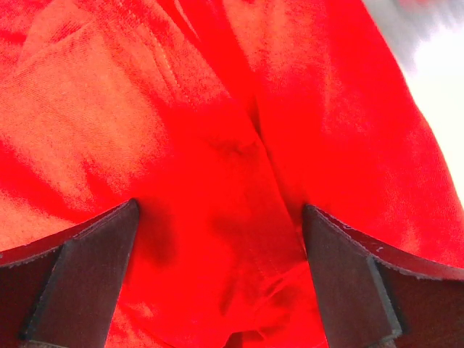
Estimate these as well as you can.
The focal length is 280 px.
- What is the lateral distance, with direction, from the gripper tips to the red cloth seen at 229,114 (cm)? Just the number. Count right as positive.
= 0.5
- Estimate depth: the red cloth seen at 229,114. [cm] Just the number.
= 12.9
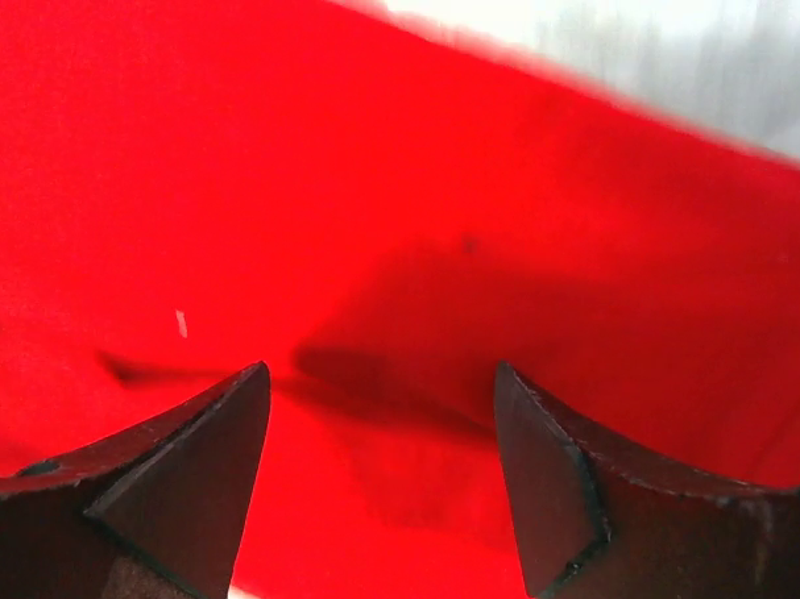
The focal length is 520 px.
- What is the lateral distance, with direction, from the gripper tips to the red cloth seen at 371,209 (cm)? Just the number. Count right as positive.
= -0.2
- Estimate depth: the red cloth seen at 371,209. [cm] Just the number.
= 13.7
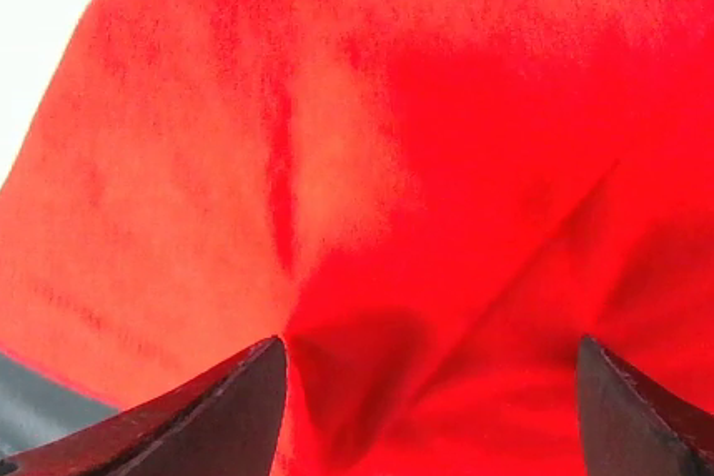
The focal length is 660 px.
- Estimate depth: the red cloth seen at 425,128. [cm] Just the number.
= 13.3
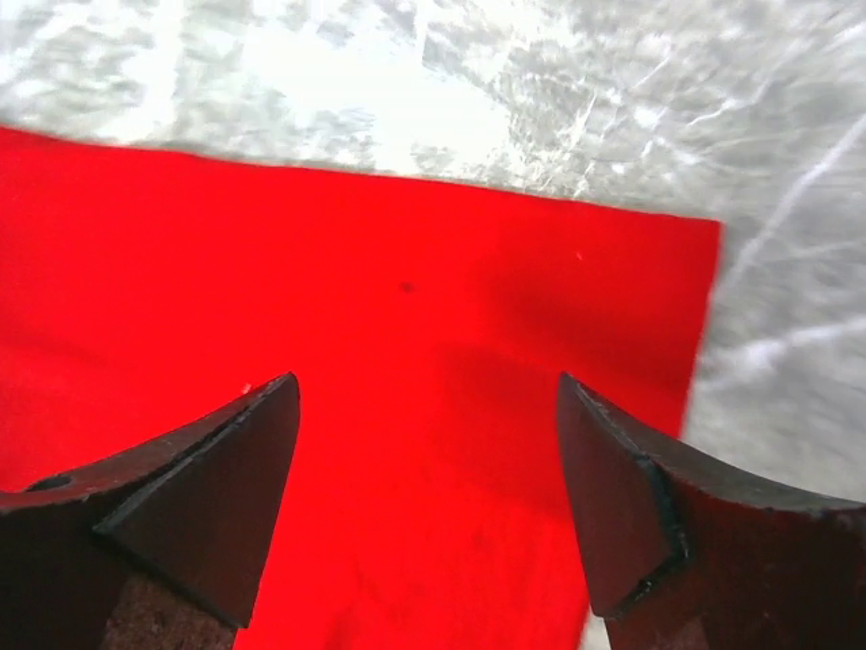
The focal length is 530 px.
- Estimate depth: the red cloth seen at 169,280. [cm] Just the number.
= 24.6
